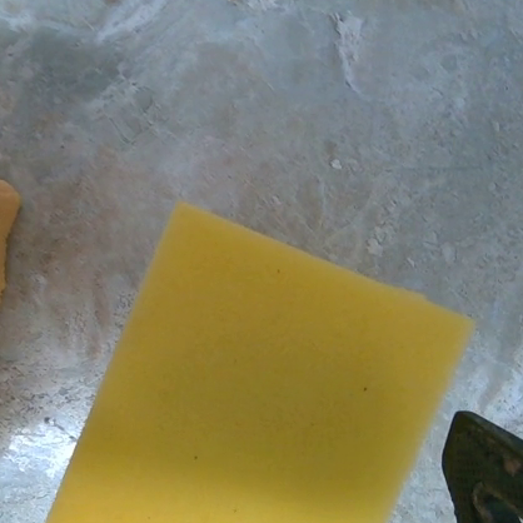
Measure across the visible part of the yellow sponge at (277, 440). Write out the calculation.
True size: about 6.9 cm
Edges: (107, 371), (400, 490)
Size in the image = sqrt((400 - 107)^2 + (490 - 371)^2) = 316 px
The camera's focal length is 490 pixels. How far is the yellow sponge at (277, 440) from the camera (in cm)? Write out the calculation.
Depth = focal length * true size / size in the image = 490 * 6.9 / 316 = 10.7 cm
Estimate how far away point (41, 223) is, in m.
0.165
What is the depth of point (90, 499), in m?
0.107
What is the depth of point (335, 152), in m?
0.159
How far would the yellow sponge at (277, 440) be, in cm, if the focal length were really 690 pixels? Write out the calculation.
Depth = focal length * true size / size in the image = 690 * 6.9 / 316 = 15.1 cm
